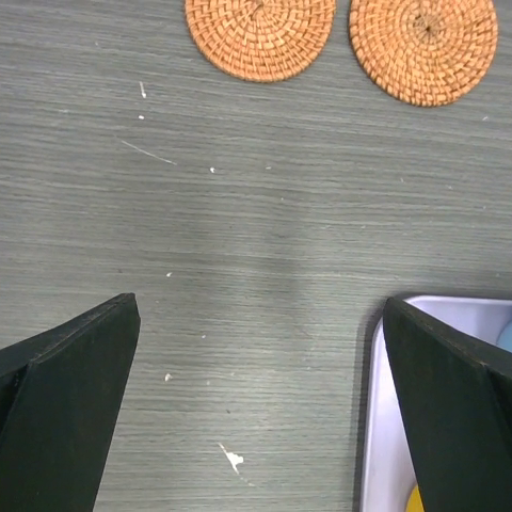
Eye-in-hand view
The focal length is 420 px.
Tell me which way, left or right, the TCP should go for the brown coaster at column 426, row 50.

Right

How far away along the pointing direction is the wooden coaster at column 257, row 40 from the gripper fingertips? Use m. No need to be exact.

~0.20 m

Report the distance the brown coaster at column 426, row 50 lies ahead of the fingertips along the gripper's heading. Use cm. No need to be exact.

~21 cm

